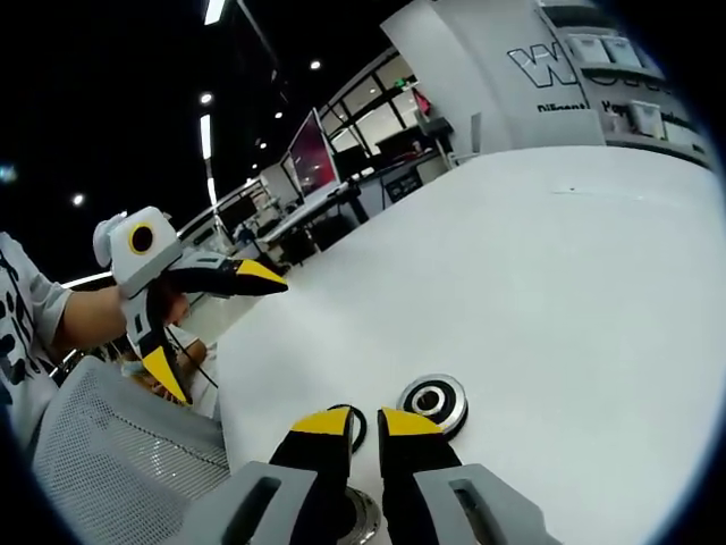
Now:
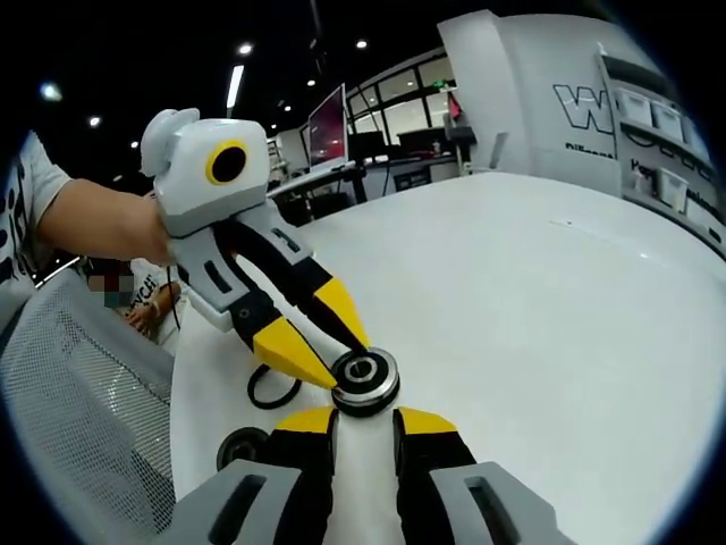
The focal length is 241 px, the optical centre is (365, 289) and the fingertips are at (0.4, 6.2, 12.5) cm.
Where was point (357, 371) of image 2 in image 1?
[424, 403]
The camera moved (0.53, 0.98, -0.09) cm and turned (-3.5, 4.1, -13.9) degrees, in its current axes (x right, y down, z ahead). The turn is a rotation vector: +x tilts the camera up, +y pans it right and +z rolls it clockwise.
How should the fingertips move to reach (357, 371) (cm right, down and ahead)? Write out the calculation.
In image 1: (424, 403)
Lens distortion: too large to triangulate
Estimated depth ~ 13.3 cm
Right of the camera ~ -0.4 cm
Down from the camera ~ 4.7 cm
Offset = (right, down, depth) - fingertips = (-0.4, 4.7, 13.3) - (0.4, 6.2, 12.5) = (-0.8, -1.5, 0.8) cm
Between the fingers? maybe
